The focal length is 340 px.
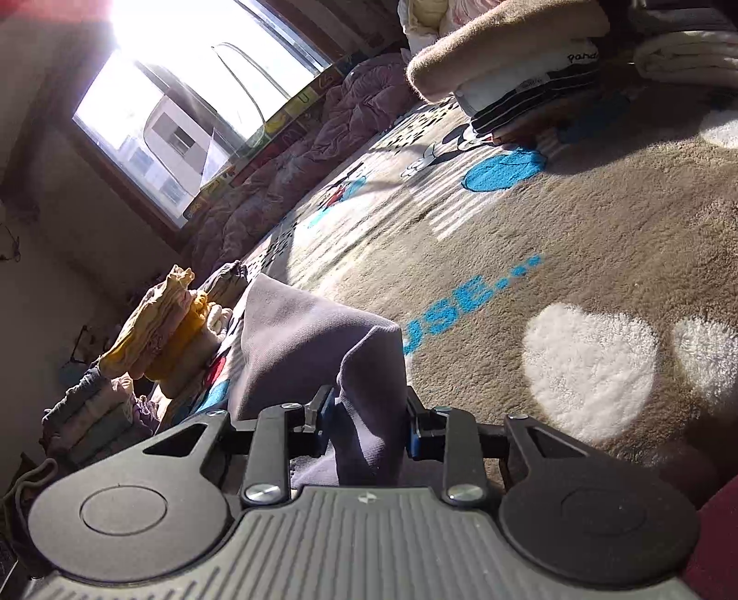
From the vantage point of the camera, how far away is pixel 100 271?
6.206 feet

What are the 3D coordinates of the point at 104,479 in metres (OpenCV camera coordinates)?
(-0.052, 0.034, 0.048)

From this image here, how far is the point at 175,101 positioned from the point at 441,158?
6.139 ft

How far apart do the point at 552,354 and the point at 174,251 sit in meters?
2.204

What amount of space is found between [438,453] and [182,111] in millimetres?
2154

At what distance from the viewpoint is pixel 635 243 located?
13.9 centimetres

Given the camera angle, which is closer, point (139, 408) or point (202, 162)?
point (139, 408)

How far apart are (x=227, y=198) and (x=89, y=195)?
1094 mm

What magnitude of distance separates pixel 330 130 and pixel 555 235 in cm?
148.5

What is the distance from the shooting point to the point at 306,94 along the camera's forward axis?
1.493m

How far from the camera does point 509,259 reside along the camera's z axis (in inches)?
8.31

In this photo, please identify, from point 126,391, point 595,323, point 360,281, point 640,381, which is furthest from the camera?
point 126,391

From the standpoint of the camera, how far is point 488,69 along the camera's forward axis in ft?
0.909

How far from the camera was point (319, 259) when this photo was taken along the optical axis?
530mm

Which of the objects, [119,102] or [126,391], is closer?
[126,391]

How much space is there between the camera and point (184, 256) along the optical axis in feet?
6.220

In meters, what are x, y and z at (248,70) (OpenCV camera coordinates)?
(-0.607, -1.271, 1.415)

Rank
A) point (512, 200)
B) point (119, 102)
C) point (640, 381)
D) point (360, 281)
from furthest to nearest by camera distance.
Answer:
point (119, 102) > point (360, 281) > point (512, 200) > point (640, 381)

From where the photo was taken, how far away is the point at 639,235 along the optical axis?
0.139m

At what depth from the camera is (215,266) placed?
1614 mm

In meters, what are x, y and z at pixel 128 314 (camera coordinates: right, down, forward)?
(-1.637, 0.024, 1.991)

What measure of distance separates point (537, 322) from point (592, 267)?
0.149ft

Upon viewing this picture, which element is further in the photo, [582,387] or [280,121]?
[280,121]
